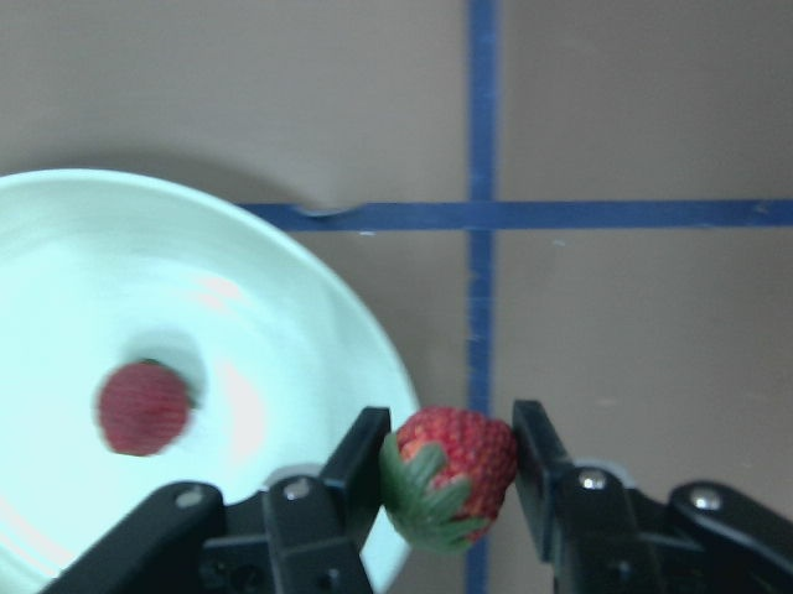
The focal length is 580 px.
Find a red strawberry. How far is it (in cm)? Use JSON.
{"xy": [450, 460], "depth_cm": 12.8}
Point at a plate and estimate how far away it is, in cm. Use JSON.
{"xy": [125, 266], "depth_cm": 19.3}
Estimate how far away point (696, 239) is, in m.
0.207
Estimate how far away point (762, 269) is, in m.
0.212
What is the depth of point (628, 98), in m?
0.192
